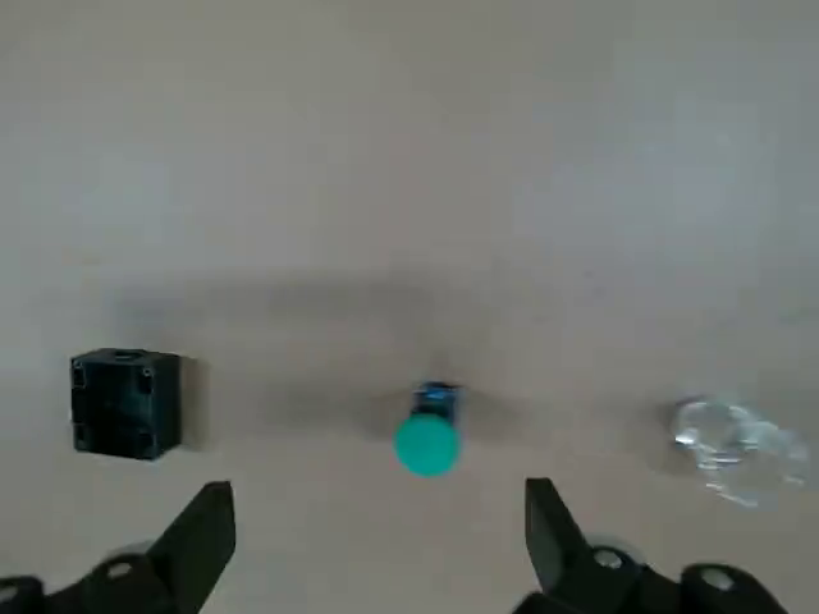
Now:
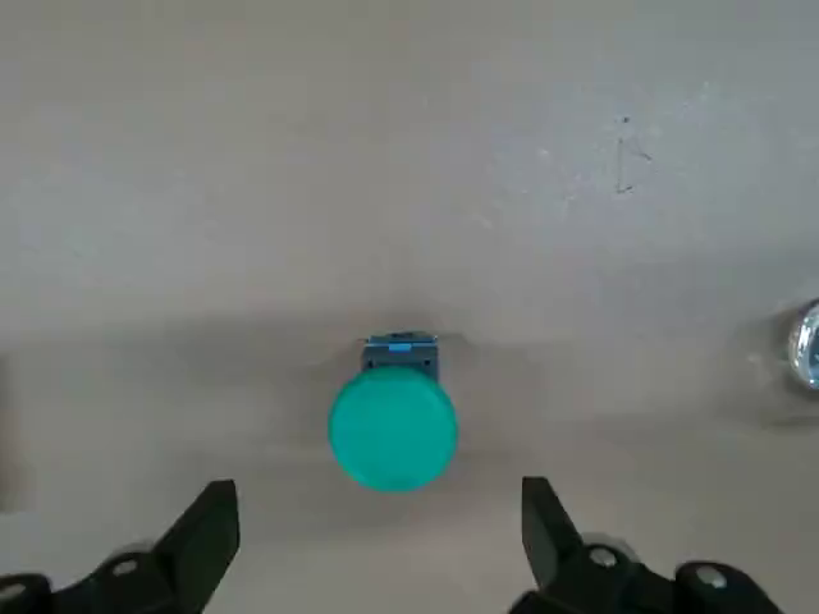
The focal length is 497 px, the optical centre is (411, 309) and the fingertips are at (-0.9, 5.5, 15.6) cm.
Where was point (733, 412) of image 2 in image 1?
[636, 461]
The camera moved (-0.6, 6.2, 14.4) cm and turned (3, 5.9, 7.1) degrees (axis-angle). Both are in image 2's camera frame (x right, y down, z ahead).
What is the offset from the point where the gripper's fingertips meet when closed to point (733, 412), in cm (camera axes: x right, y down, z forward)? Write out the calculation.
Same point in image 1: (636, 461)
Lens distortion: small
Without the rotation = (636, 461) rotated by (-3, -5.9, -7.1) degrees = (598, 458)
Shift in x = 598 − 733 = -135 px
Pixels from centre = 598 − 411 = 187 px
Depth = (focal length × move right − pixels from centre × move ahead) / shift = (497 × (-0.6) − 187 × 14.4) / (-135) = (-298.2 − 2692.8) / (-135) = -2991 / (-135) = 22.2 cm
Right of the camera ≈ 14.6 cm
Down from the camera ≈ 4.6 cm
From the fingertips = (right, down, depth) − fingertips = (14.6, 4.6, 22.2) − (-0.9, 5.5, 15.6) = (15.5, -0.9, 6.6) cm
Between the fingers? no
